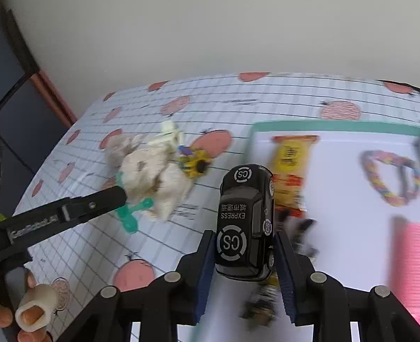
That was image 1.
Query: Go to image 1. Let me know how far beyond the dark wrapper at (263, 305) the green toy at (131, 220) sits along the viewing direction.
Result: 3.5 cm
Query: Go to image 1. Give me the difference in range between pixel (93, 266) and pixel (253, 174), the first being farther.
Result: 13.4 cm
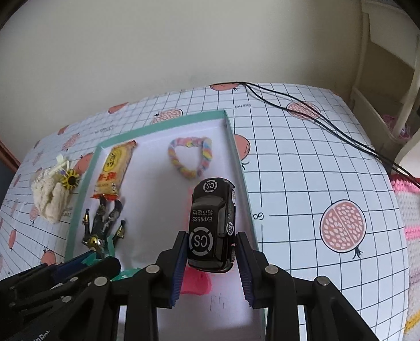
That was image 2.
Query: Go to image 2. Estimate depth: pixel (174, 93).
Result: 38.7 cm
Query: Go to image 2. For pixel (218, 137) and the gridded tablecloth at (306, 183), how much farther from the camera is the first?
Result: 6.8 cm
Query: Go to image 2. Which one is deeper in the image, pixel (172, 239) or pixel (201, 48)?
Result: pixel (201, 48)
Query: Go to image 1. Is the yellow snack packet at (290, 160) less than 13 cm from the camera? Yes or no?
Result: no
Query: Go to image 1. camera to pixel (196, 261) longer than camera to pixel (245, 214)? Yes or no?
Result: no
